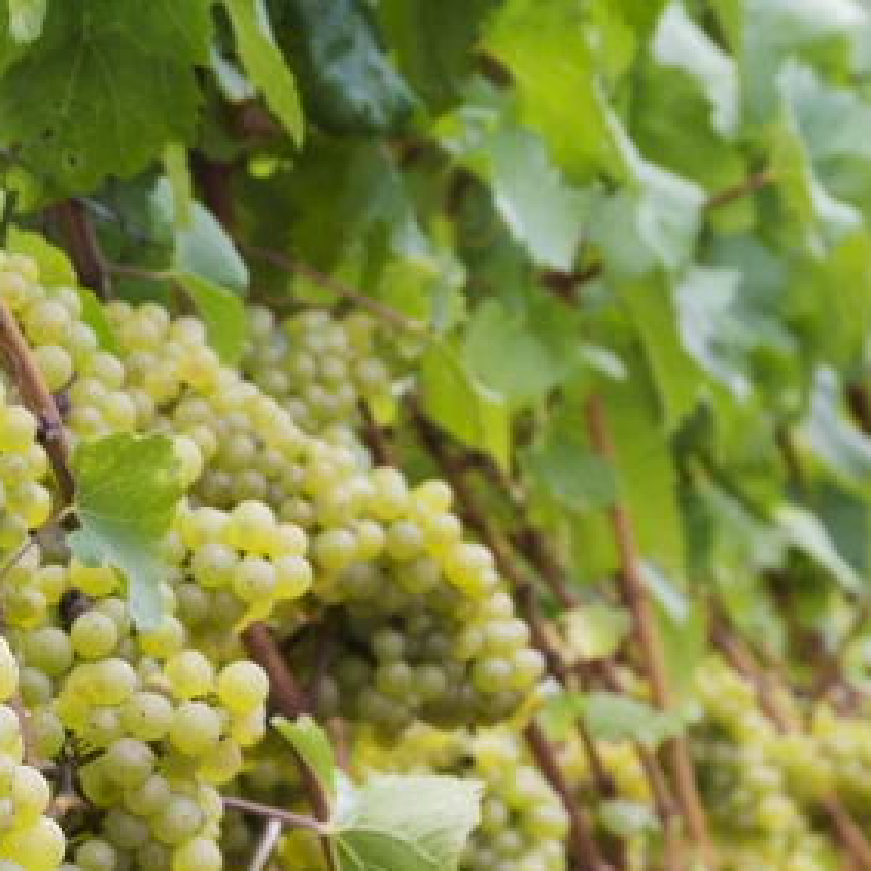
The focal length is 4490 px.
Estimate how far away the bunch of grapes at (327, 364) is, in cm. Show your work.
Opposite edges: (244, 354), (414, 354)
True size ≈ 6.8 cm
Size in the image = 414 - 244 = 170 px
Distance = focal length * true size / size in the image = 4490 * 6.8 / 170 = 179.6 cm
